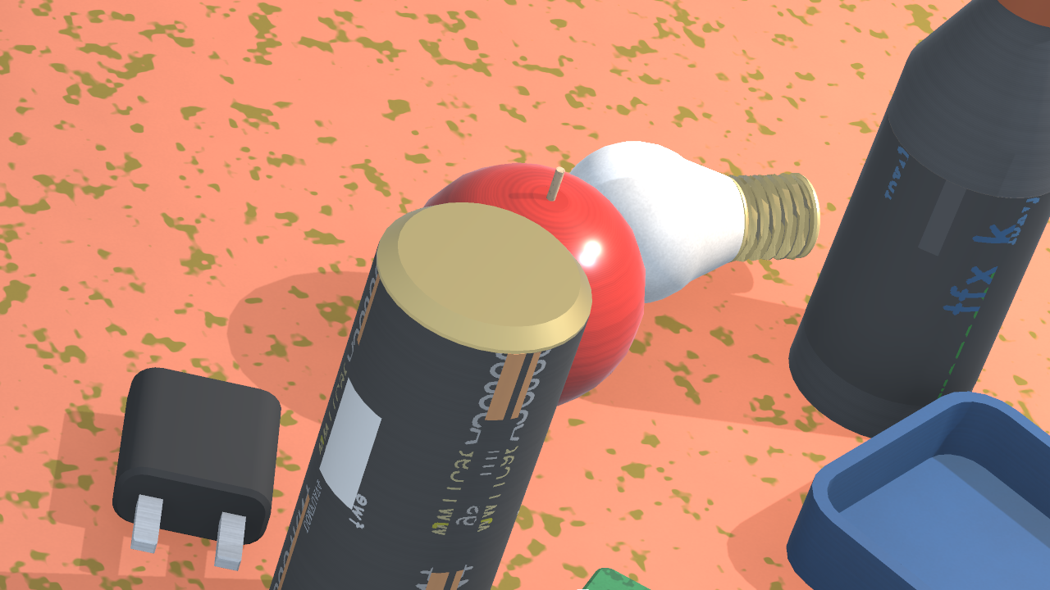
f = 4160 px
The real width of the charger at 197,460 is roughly 41 mm.
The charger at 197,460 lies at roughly 1079 mm from the camera.
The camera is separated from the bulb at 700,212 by 1188 mm.
